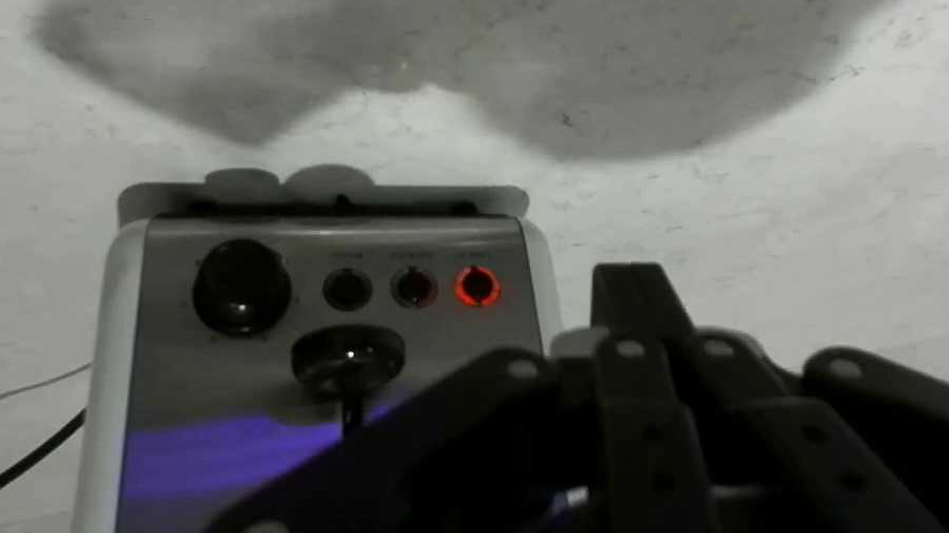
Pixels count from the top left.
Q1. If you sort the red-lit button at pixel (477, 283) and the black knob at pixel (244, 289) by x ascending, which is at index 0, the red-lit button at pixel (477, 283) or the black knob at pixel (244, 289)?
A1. the black knob

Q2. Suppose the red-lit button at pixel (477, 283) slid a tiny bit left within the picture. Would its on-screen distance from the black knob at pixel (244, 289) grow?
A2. no

